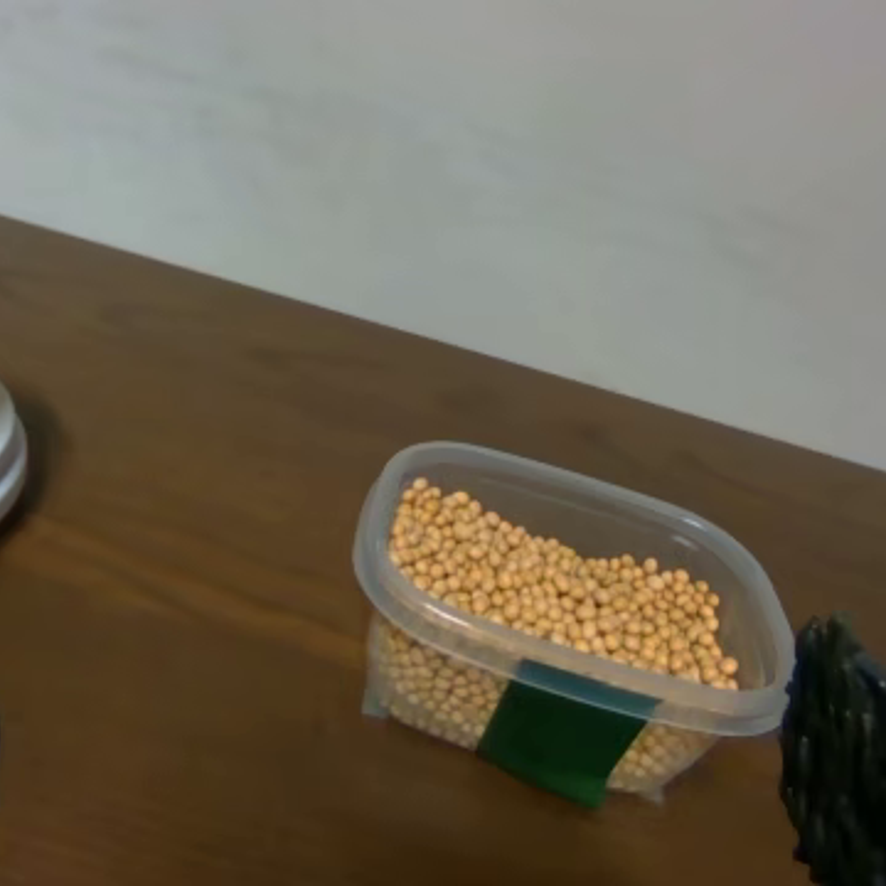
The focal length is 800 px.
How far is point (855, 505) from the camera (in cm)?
52.4
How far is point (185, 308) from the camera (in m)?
0.56
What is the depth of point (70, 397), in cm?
43.8
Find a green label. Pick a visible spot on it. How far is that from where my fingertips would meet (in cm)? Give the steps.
Where the fingertips would meet: at (369, 732), depth ≈ 9.5 cm
Green label: at (557, 739), depth ≈ 27.6 cm
Forward = object depth − fingertip depth = 27.6 − 9.5 = 18.1 cm
Right of the fingertips ≈ 6.5 cm
Down from the fingertips ≈ 6.9 cm
Straight-line distance = √(forward² + right² + down²) = √(18.1² + 6.5² + 6.9²) = 20.4 cm
